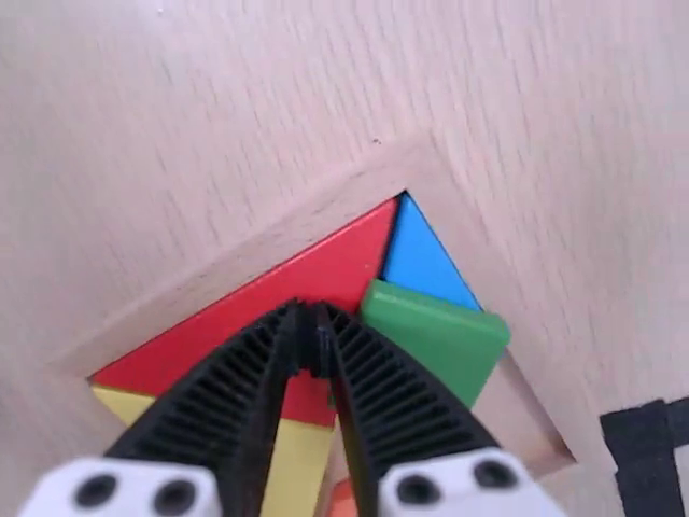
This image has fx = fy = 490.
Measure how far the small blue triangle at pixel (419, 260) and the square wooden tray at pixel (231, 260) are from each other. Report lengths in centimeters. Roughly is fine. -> 5 centimetres
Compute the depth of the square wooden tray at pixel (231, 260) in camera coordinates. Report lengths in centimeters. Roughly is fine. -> 13 centimetres
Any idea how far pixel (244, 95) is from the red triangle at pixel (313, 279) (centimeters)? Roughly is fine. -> 5 centimetres
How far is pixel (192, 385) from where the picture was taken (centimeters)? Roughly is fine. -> 10 centimetres
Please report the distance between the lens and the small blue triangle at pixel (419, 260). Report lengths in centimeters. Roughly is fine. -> 13 centimetres
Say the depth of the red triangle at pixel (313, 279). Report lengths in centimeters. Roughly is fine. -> 13 centimetres
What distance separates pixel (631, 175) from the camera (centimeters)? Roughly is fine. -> 12 centimetres
